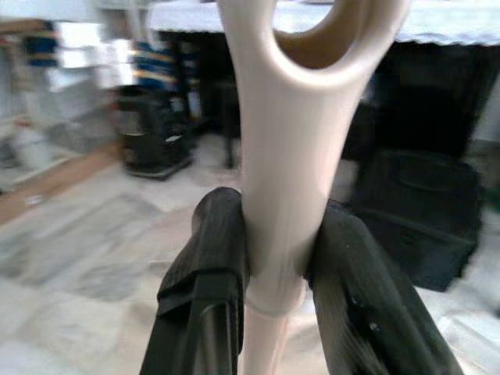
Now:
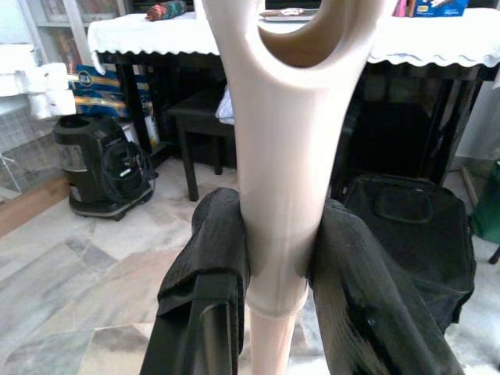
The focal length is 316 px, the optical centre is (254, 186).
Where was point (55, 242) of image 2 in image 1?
[112, 195]
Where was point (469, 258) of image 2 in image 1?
[479, 219]
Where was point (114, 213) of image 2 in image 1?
[161, 174]
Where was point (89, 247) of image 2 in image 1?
[141, 200]
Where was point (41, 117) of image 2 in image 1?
[106, 87]
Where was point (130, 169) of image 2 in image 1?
[177, 136]
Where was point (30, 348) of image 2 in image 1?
[97, 270]
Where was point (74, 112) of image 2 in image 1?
[133, 83]
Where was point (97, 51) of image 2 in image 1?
[152, 30]
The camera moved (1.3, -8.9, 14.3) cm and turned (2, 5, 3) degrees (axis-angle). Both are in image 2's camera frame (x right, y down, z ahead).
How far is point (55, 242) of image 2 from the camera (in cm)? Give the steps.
Match in image 1: (112, 195)
Lens distortion: small
Without the rotation = (112, 195) rotated by (-2, -5, -3) degrees = (78, 215)
Disparity in y = 215 - 242 = -27 px
Pixels from centre = 215 - 186 = 29 px
Depth = (focal length · move down - pixels from centre · move ahead) / disparity = (316 · (-8.9) - 29 · 14.3) / (-27) = (-2812.4 - 414.7) / (-27) = -3227.1 / (-27) = 119.5 cm
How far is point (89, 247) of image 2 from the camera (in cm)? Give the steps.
Match in image 1: (141, 200)
Lens distortion: small
Without the rotation = (141, 200) rotated by (-2, -5, -3) degrees = (110, 219)
Disparity in y = 219 - 247 = -28 px
Pixels from centre = 219 - 186 = 33 px
Depth = (focal length · move down - pixels from centre · move ahead) / disparity = (316 · (-8.9) - 33 · 14.3) / (-28) = (-2812.4 - 471.9) / (-28) = -3284.3 / (-28) = 117.3 cm
